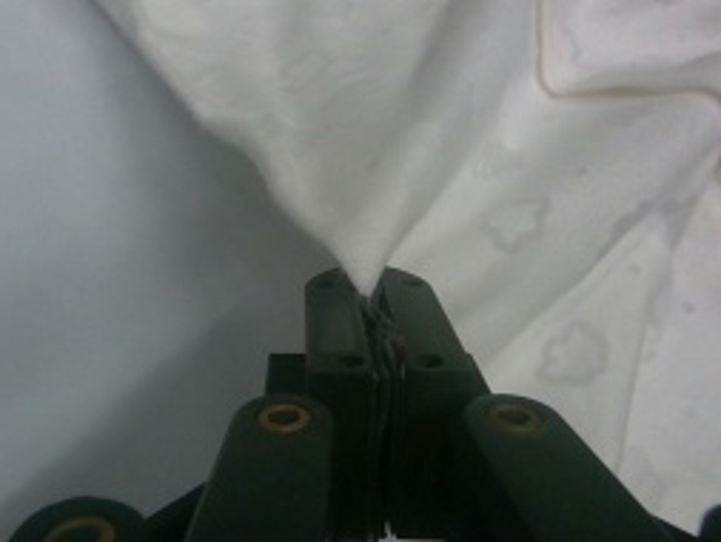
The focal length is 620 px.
**Question:** Along the camera's optical axis, how much farther is the surface at x=126, y=278 than the surface at x=255, y=409? (Unit: centimeters) Just the number.
**Answer:** 4.9

**Question:** The surface at x=445, y=532 — depth? (Unit: centimeters) Just the number.
**Answer:** 7.8

**Question:** Is the surface at x=540, y=477 less than 2.9cm away from where the picture was taken? (yes/no)
**Answer:** No

**Question:** How far apart are the surface at x=126, y=278 and the surface at x=445, y=532 in real space, point to point? (Unit: centimeters) Just the number.
**Answer:** 7.8

